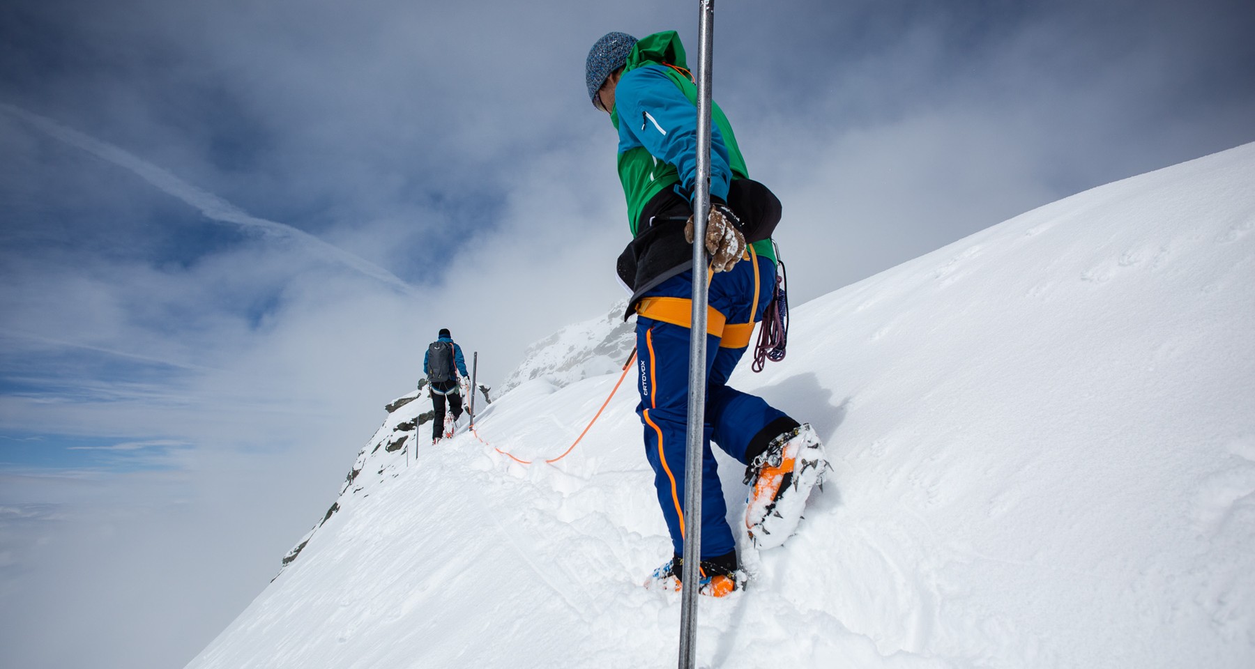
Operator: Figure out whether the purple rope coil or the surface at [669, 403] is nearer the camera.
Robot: the surface at [669, 403]
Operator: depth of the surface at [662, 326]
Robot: around 1.58 m
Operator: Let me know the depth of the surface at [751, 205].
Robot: around 1.53 m
